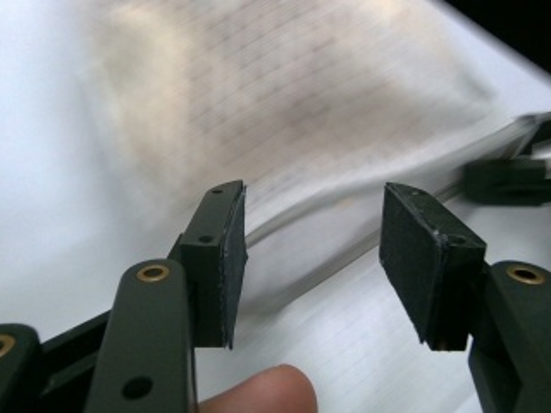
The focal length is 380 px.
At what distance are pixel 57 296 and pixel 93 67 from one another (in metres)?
0.13

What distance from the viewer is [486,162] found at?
0.652 ft

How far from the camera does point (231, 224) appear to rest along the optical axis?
8.6 cm

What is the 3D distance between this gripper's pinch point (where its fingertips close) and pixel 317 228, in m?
0.07

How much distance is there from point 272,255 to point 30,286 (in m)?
0.10

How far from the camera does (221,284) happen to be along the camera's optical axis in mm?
77

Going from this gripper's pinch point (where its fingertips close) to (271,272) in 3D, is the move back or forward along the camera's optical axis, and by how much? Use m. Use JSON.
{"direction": "forward", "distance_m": 0.054}

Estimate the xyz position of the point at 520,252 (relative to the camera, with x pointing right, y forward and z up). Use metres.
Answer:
(0.133, 0.200, -0.025)

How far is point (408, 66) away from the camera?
27.5cm

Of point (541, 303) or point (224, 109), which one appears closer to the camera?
point (541, 303)

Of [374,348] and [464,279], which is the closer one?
[464,279]

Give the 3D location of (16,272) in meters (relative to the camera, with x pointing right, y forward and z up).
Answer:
(-0.101, 0.146, -0.026)

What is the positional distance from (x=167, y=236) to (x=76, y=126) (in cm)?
7.7

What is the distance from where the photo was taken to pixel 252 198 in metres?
0.19

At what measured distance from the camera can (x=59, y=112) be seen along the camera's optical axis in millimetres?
189

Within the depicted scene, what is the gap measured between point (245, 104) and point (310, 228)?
8.6 cm

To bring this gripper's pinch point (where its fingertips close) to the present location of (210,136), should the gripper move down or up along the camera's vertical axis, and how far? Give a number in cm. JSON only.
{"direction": "up", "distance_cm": 4.5}

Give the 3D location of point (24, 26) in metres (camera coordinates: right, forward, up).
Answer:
(-0.146, 0.217, 0.105)

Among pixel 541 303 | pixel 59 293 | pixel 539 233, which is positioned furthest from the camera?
pixel 539 233

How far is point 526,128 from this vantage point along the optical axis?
20.2cm

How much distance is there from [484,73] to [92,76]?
0.28 meters

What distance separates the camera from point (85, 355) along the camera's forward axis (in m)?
0.07

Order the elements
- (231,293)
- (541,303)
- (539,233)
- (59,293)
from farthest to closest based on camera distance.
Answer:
(539,233)
(59,293)
(231,293)
(541,303)

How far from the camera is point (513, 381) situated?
6.4 cm

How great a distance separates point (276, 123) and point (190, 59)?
6.9cm

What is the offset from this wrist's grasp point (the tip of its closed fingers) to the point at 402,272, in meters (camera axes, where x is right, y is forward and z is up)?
(0.022, -0.019, -0.009)
